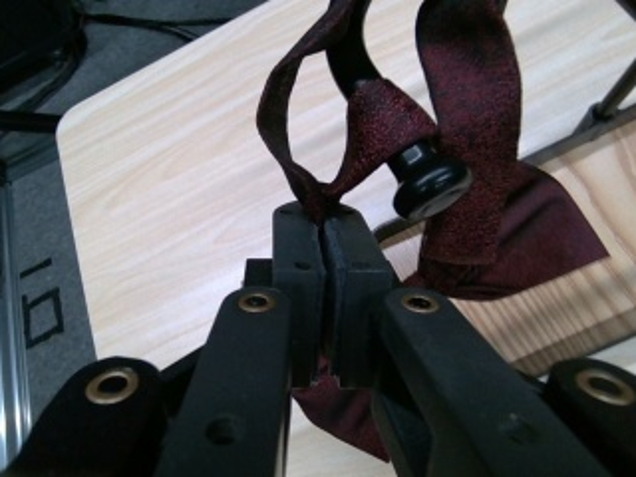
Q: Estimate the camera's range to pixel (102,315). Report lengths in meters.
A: 0.29 m
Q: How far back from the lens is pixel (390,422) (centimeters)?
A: 8 cm
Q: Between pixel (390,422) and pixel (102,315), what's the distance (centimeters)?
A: 27 cm
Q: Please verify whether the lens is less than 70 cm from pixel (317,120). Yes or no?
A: yes
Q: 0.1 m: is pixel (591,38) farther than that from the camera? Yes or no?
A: yes
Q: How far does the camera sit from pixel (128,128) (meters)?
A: 0.34 m
